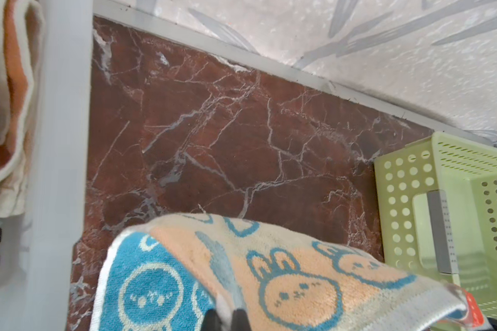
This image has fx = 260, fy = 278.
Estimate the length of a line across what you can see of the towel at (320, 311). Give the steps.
Physical size ≈ 24.3 cm
Edge pixels: (94, 311), (464, 311)
Apparent size = 464 − 94 = 370 px
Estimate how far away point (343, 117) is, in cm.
35.7
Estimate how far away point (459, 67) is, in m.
0.371
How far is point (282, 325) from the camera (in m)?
0.134
